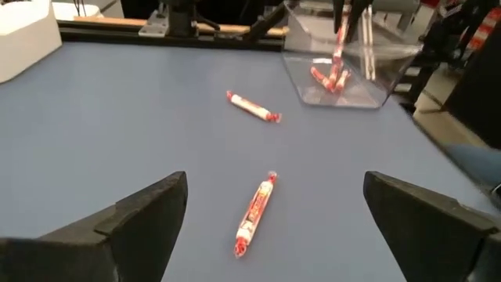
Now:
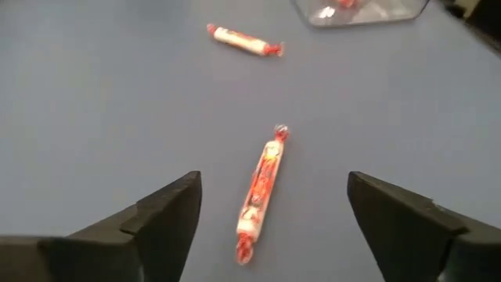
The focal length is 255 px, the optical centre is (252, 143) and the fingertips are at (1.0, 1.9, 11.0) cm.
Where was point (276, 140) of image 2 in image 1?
[268, 181]
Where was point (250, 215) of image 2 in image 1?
[246, 226]
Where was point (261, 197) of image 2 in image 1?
[255, 216]
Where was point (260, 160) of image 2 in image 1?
[256, 193]
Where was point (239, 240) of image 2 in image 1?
[237, 241]
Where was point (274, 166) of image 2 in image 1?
[265, 199]
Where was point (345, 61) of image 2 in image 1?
[325, 133]
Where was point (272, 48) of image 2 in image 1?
[272, 116]
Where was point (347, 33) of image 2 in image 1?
[331, 112]
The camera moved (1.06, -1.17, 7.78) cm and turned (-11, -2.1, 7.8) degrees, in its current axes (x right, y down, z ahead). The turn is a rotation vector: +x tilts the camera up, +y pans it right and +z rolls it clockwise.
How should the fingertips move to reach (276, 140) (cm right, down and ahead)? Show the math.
Match in image 1: (268, 181)
Lens distortion: small
Corrected for the turn = (268, 181) rotated by (11, 2.1, -7.8) degrees = (279, 129)
Shift in y = 129 − 140 = -11 px
Pixels from centre = 129 − 143 = -14 px
Depth = (focal length × move down − pixels from centre × move ahead) ÷ shift = (255 × (-1.17) − (-14) × 7.78) ÷ (-11) = (-298.35 − (-108.92)) ÷ (-11) = -189.43 ÷ (-11) = 17.2 cm
Right of the camera = (x − centre x) × depth ÷ focal length = (276 − 252) × 17.2 ÷ 255 = 1.6 cm
Down from the camera = (y − centre y) × depth ÷ focal length = (140 − 143) × 17.2 ÷ 255 = -0.2 cm
From the fingertips = (right, down, depth) − fingertips = (1.6, -0.2, 17.2) − (1.0, 1.9, 11.0) = (0.6, -2.1, 6.2) cm
Between the fingers? no
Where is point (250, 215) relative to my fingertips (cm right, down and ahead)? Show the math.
Match in image 1: (246, 226)
Lens distortion: small
Corrected for the turn = (246, 226) rotated by (11, 2.1, -7.8) degrees = (263, 174)
Shift in y = 174 − 215 = -41 px
Pixels from centre = 174 − 143 = 31 px
Depth = (focal length × move down − pixels from centre × move ahead) ÷ shift = (255 × (-1.17) − 31 × 7.78) ÷ (-41) = (-298.35 − 241.18) ÷ (-41) = -539.53 ÷ (-41) = 13.2 cm
Right of the camera = (x − centre x) × depth ÷ focal length = (250 − 252) × 13.2 ÷ 255 = -0.1 cm
Down from the camera = (y − centre y) × depth ÷ focal length = (215 − 143) × 13.2 ÷ 255 = 3.7 cm
From the fingertips = (right, down, depth) − fingertips = (-0.1, 3.7, 13.2) − (1.0, 1.9, 11.0) = (-1.1, 1.8, 2.2) cm
Between the fingers? no
